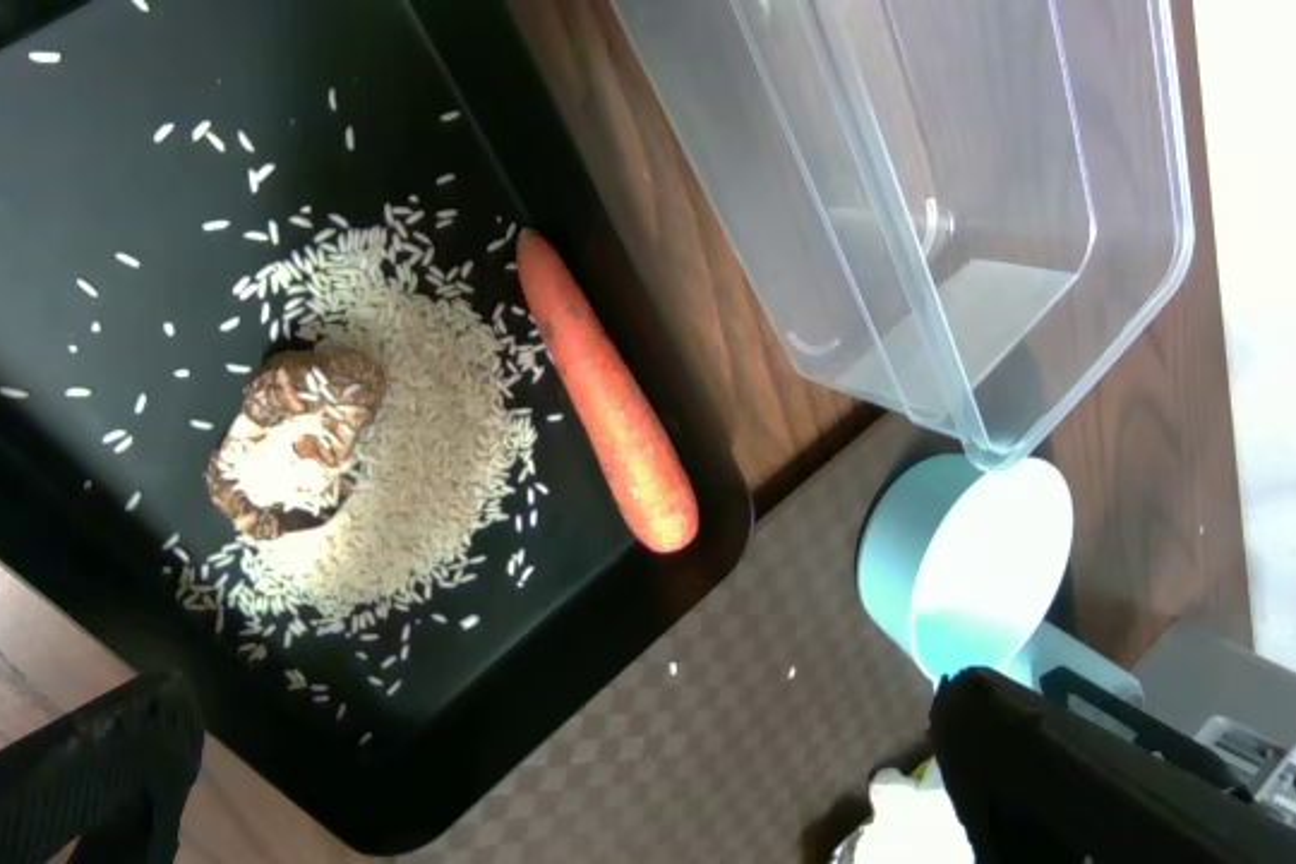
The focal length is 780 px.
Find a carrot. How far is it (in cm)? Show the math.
Position in the image: (608, 418)
Edges: (531, 231), (680, 550)
Size in pixels = sqrt((680 - 531)^2 + (550 - 231)^2) = 352 px
Physical size: about 13.4 cm
Depth = focal length * physical size / size in pixels = 780 * 13.4 / 352 = 29.7 cm
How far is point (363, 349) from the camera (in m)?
0.252
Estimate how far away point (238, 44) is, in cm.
21.5
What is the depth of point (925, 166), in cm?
34.9
